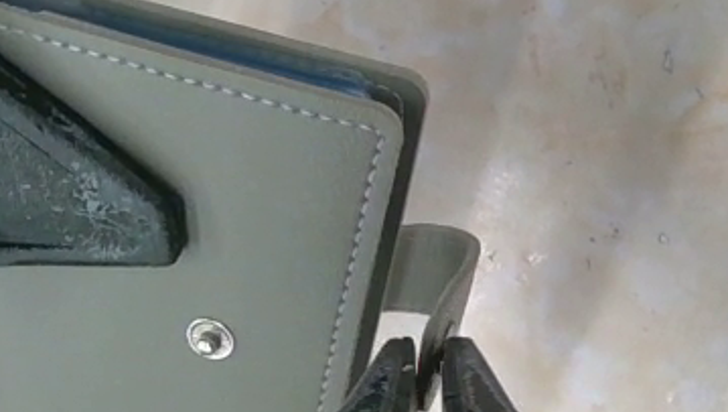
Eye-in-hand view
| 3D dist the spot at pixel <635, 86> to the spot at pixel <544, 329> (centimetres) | 7 |
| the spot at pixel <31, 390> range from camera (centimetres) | 18 |
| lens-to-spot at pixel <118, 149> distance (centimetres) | 15 |
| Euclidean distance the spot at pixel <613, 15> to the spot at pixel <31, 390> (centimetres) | 17 |
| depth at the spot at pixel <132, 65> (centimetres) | 14 |
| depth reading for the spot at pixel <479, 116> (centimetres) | 26 |
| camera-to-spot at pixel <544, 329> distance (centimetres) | 25 |
